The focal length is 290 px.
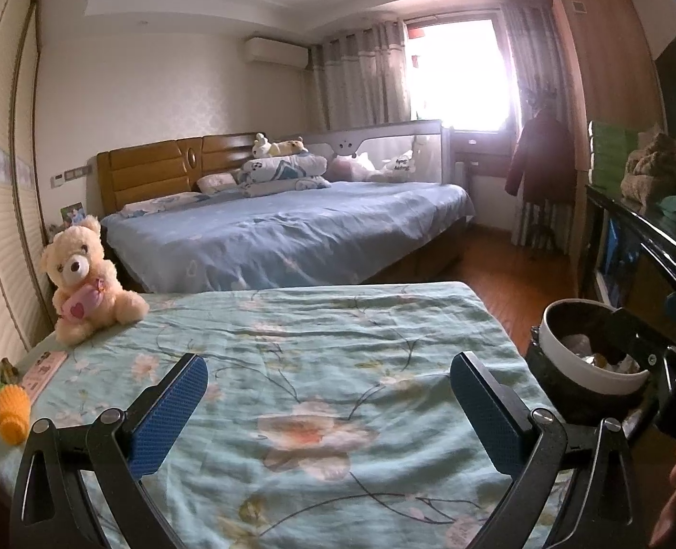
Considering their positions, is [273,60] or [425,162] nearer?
[425,162]

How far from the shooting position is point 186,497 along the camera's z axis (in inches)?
6.66

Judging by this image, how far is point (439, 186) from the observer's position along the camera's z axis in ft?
5.61

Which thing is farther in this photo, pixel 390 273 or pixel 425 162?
pixel 425 162

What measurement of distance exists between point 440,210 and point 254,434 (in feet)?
4.56

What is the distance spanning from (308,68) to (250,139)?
131.1cm

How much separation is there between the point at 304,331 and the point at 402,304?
0.16 m

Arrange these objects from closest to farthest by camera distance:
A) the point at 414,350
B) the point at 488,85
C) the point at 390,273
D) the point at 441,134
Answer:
the point at 414,350
the point at 390,273
the point at 441,134
the point at 488,85

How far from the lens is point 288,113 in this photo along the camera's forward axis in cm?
311.8

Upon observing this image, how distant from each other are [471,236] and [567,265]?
0.94 meters

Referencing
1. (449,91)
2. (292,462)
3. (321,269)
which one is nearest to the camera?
(292,462)

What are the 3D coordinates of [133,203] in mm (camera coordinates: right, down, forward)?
(-1667, -579, 1942)

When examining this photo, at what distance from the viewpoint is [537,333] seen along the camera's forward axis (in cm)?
33.9

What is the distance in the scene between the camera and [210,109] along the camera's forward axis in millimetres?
2397

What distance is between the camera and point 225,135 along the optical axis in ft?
8.37

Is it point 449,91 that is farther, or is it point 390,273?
point 449,91

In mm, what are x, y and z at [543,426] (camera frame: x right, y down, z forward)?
(57, 42, 58)

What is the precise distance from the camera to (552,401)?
0.26m

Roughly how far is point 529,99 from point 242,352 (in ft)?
8.36

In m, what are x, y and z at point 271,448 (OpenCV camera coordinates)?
(-0.059, 0.160, 0.232)

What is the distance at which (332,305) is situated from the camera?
0.48 m

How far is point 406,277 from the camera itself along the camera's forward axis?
1.29 m

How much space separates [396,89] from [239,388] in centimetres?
303.0
